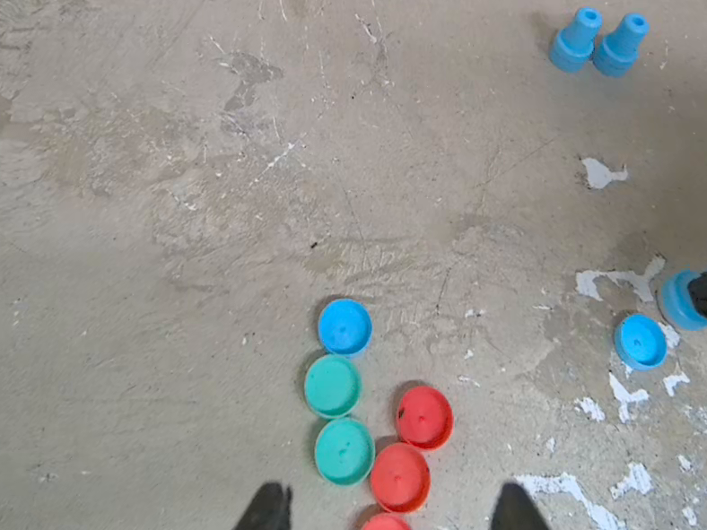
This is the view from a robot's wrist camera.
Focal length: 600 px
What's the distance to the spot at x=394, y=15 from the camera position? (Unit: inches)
15.4 in

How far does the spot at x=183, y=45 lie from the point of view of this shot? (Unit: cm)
35.9 cm

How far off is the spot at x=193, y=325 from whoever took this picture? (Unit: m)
0.298 m

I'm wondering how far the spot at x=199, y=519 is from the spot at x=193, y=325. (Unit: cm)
7.7 cm

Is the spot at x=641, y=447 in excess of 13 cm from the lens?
Yep

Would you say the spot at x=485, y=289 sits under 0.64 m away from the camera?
Yep

